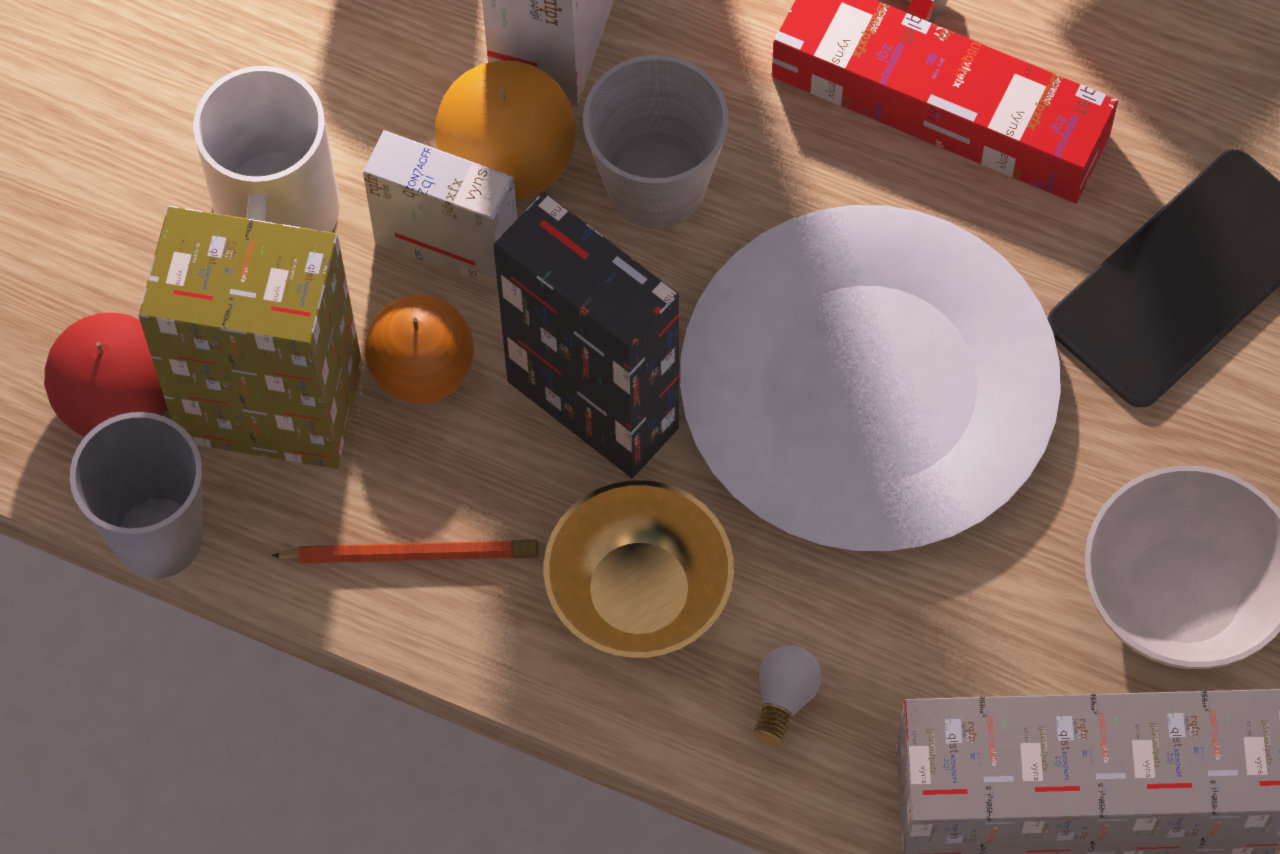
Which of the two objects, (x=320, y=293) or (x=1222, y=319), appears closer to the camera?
(x=320, y=293)

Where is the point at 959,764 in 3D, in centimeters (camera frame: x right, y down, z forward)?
(16.2, 17.1, 183.2)

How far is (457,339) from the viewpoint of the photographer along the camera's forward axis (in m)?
1.960

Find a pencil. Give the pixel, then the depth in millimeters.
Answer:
[412, 551], 1951 millimeters

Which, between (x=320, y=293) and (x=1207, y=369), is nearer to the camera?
(x=320, y=293)

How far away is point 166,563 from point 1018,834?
18.66 inches

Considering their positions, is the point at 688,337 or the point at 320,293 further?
the point at 688,337

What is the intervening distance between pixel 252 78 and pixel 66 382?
0.641ft

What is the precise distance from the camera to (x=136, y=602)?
8.929 feet

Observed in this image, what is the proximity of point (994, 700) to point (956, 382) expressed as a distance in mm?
221

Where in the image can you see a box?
(253, 335)

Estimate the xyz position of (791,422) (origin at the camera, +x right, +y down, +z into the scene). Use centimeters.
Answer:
(8.3, -0.2, 198.5)

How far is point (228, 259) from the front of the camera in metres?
1.850

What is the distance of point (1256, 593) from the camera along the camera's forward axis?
1.936m

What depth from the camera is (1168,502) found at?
194.8 cm

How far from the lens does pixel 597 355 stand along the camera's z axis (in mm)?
1862

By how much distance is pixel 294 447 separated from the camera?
1.963 m

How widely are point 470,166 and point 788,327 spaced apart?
20.1 centimetres

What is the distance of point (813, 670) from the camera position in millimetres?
1902
